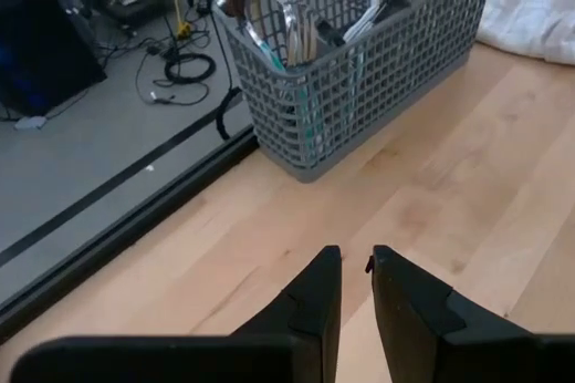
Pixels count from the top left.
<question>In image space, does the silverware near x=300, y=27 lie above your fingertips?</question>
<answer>Yes.</answer>
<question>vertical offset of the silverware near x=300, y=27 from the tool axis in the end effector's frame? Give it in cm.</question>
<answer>8.5 cm up.</answer>
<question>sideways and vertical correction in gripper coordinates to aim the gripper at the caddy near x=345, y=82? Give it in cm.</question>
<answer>0.7 cm right / 4.7 cm up.</answer>
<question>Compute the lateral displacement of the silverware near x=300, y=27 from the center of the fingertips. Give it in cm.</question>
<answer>2.8 cm left.</answer>
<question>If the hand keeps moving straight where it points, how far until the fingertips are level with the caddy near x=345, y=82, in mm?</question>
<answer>247 mm.</answer>
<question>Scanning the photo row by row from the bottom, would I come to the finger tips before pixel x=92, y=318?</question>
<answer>No.</answer>
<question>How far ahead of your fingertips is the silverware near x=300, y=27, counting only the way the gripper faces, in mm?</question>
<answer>171 mm.</answer>
